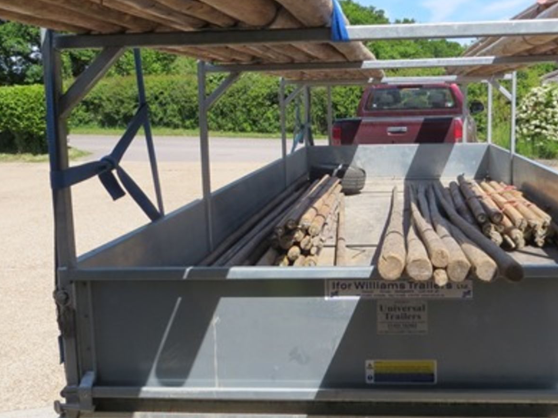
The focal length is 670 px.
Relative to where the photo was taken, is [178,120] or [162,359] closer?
[162,359]

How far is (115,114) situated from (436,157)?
1277 inches

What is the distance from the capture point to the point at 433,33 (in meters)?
2.73

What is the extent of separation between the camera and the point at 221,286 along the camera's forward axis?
7.93 feet

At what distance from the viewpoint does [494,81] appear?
309 inches

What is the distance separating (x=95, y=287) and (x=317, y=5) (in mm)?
1302

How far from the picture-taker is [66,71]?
37.6 metres

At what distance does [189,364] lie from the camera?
2.49m

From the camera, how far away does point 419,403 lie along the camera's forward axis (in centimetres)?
238

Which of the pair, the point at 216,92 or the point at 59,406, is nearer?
the point at 59,406

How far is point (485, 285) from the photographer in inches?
89.9

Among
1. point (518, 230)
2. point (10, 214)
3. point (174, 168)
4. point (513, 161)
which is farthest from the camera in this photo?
point (174, 168)

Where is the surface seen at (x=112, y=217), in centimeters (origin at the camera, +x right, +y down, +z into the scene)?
(-284, 14, 1170)

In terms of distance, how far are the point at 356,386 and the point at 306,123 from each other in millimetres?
6339

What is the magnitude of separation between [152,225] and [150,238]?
72 millimetres

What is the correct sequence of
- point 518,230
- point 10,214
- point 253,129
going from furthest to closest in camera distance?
point 253,129
point 10,214
point 518,230

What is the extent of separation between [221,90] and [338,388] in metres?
2.54

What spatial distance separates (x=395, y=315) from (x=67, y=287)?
1.21 meters

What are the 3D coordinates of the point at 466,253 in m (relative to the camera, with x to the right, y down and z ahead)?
(0.65, 0.15, 2.27)

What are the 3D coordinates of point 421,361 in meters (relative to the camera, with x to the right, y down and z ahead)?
(0.51, 0.55, 2.36)

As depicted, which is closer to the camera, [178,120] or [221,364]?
[221,364]

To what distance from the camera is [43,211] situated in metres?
12.7

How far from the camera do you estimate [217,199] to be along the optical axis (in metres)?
4.73
